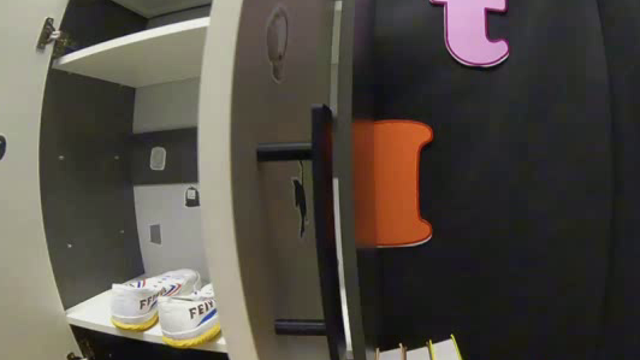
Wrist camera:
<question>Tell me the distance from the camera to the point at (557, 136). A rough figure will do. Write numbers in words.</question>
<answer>Seventy-four centimetres</answer>
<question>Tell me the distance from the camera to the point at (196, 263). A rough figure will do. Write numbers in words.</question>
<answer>Seventy-four centimetres</answer>
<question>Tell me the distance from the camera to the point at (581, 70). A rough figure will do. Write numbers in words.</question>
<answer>Seventy-three centimetres</answer>
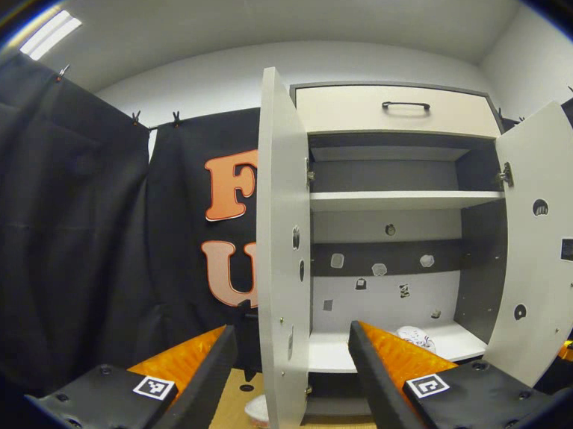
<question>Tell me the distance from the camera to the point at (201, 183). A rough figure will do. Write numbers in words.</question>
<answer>One hundred one centimetres</answer>
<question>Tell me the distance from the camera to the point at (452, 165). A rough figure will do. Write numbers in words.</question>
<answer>Sixty-nine centimetres</answer>
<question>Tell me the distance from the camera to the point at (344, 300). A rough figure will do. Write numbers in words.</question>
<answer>Seventy-four centimetres</answer>
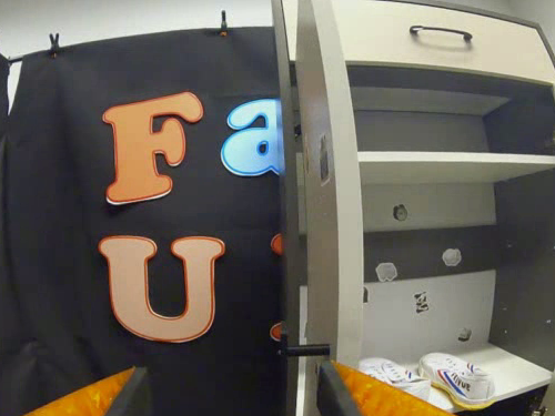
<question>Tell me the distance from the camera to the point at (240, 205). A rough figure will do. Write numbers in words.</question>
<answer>Eighty-four centimetres</answer>
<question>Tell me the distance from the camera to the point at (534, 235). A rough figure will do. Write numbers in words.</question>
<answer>Sixty-one centimetres</answer>
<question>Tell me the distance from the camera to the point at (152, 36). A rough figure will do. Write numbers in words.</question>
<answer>Ninety-seven centimetres</answer>
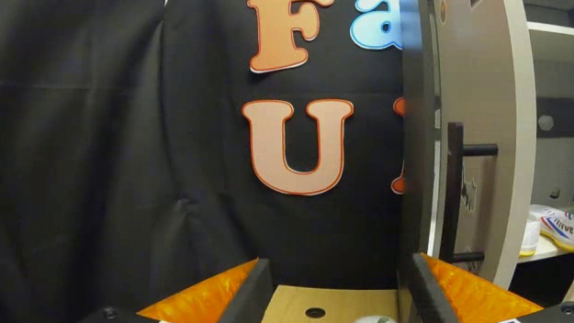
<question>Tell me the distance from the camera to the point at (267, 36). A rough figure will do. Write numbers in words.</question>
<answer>Eighty-two centimetres</answer>
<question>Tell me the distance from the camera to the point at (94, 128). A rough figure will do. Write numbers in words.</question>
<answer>Sixty-five centimetres</answer>
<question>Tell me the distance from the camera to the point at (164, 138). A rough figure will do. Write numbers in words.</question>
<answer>Eighty-five centimetres</answer>
